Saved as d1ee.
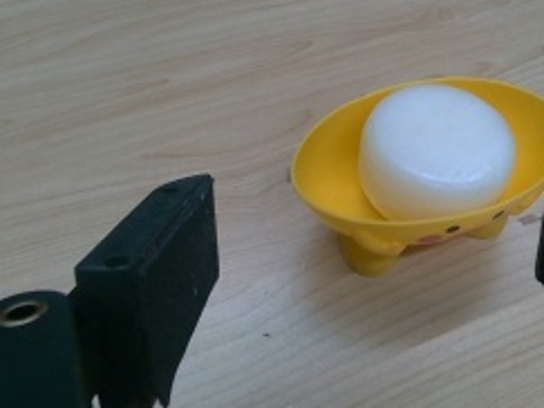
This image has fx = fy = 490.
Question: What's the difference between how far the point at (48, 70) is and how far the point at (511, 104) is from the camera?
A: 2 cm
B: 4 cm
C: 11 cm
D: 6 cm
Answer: C

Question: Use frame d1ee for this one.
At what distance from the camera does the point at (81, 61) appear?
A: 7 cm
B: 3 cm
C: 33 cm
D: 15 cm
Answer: C

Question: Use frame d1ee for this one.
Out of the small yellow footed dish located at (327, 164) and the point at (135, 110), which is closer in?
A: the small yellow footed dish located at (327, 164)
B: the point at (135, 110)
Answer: A

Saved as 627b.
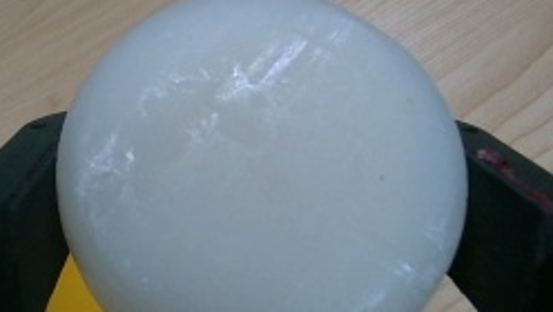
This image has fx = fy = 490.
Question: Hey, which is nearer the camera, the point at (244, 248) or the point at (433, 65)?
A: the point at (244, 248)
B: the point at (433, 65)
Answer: A

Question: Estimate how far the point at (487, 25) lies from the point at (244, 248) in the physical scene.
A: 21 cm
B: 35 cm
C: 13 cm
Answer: A

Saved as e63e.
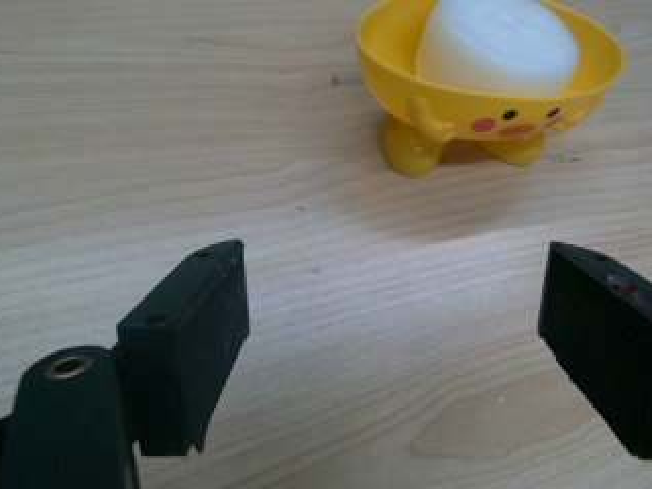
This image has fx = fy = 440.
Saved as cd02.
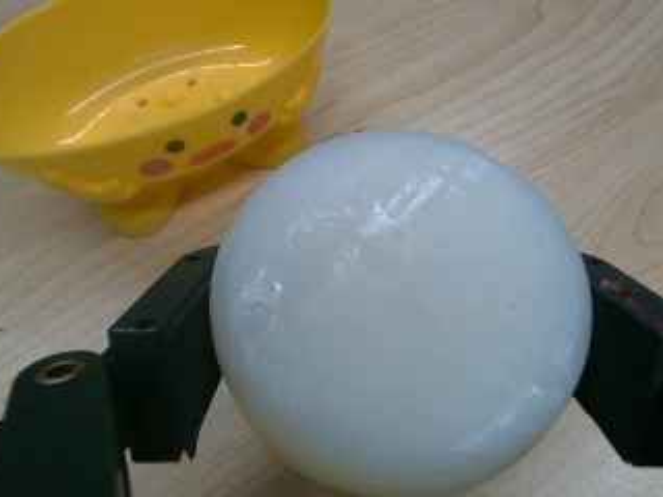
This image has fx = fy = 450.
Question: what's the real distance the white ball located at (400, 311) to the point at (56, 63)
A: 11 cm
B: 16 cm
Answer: B

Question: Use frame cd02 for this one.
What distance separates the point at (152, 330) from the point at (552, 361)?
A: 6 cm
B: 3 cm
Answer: A

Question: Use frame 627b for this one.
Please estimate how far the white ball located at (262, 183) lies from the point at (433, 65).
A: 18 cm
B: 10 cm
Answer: A

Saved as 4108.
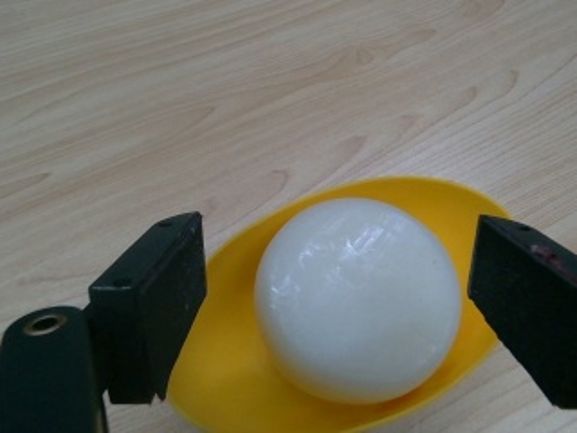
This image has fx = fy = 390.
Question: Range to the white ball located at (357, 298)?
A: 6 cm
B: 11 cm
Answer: B

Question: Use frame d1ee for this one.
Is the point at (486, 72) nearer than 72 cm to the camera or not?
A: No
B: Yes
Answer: B

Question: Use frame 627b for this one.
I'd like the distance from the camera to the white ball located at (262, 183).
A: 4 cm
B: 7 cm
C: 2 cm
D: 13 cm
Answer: B

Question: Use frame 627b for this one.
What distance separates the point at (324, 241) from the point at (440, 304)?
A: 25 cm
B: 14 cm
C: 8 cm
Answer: B

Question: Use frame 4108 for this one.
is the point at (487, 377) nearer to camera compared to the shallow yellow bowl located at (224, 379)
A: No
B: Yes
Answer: A

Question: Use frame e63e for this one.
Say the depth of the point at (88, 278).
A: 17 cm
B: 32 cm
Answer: A

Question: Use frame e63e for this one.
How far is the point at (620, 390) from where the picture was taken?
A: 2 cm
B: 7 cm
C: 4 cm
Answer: B

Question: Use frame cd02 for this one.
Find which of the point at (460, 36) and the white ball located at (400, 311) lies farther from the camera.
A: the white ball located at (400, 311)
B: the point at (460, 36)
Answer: B

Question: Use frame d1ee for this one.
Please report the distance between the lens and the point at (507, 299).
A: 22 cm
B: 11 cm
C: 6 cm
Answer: A

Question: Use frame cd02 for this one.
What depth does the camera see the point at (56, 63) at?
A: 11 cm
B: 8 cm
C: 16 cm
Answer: C

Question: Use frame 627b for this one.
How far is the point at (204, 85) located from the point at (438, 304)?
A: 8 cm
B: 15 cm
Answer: B

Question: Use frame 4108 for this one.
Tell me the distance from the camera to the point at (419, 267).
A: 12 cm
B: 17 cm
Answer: A

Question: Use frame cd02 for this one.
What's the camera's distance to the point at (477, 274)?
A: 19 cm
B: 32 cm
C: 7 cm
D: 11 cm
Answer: C

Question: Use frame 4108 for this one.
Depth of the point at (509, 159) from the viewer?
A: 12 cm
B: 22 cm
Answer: B

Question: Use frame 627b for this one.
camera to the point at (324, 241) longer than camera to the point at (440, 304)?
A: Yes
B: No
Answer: B

